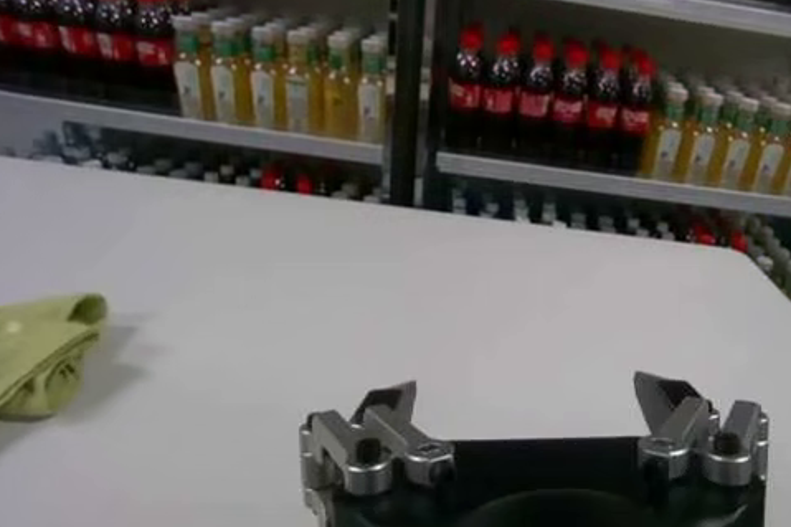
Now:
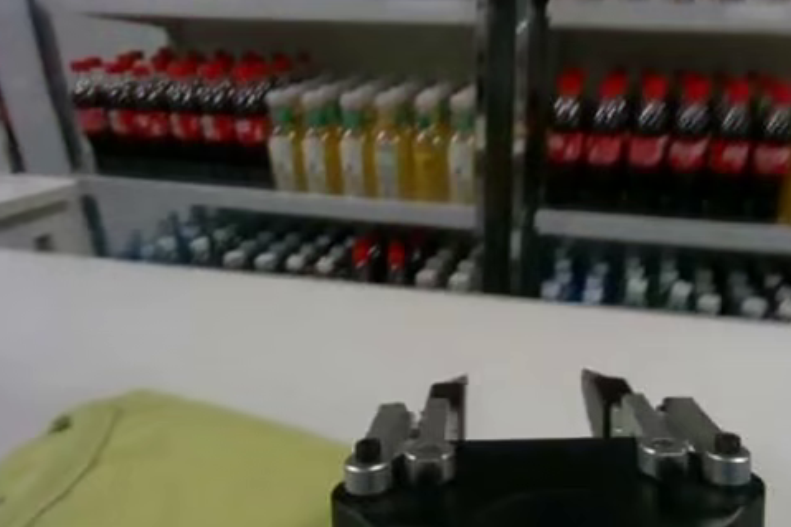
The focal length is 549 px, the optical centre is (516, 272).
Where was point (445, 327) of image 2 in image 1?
[372, 226]
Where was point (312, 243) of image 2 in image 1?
[216, 172]
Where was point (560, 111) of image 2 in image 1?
[462, 63]
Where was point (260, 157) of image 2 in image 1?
[164, 81]
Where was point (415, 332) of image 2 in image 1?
[349, 228]
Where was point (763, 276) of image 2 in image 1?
[626, 220]
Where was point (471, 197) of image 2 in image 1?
[378, 136]
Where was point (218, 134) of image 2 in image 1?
[117, 53]
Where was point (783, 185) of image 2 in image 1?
[642, 142]
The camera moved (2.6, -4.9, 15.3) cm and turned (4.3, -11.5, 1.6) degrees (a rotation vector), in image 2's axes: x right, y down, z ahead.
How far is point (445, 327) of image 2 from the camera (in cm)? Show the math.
Same point in image 1: (372, 226)
Lens distortion: small
With the camera's turn undone = (372, 226) rotated by (-4.3, 11.5, -1.6) degrees = (485, 271)
Parallax in y = 271 - 327 = -56 px
Pixels from centre = 271 - 272 = -1 px
Depth = (focal length * move down - pixels from centre * move ahead) / parallax = (549 * (-4.9) - (-1) * 15.3) / (-56) = (-2690.1 - (-15.3)) / (-56) = -2674.8 / (-56) = 47.8 cm
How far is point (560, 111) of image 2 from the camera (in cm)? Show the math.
Same point in image 1: (462, 63)
Lens distortion: small
With the camera's turn undone = (462, 63) rotated by (-4.3, 11.5, -1.6) degrees = (567, 109)
Parallax in x = 567 - 560 = 7 px, too small to triangulate
Depth ~ 94.8 cm
